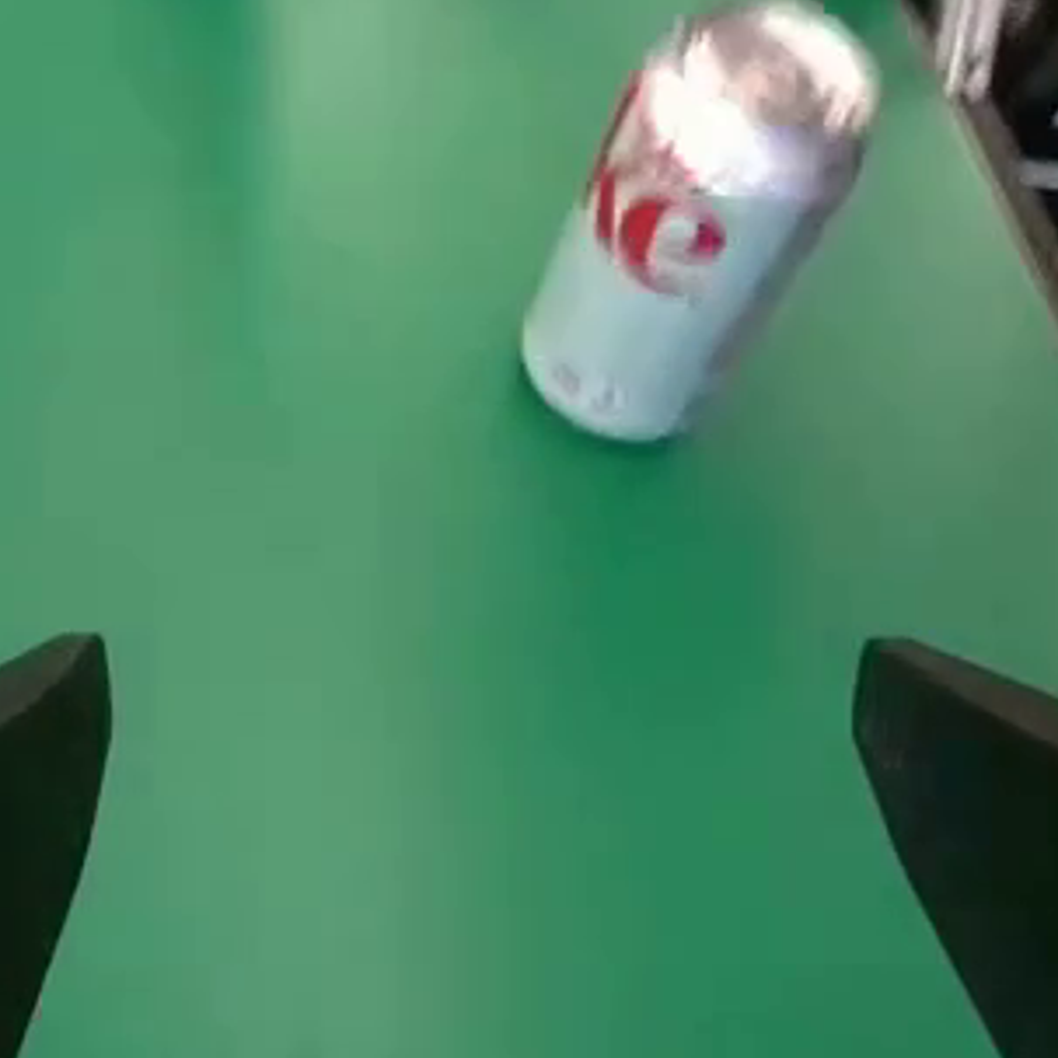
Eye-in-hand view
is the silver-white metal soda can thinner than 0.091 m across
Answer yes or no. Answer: yes
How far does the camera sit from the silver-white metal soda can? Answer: 0.29 m
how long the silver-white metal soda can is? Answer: 0.14 m
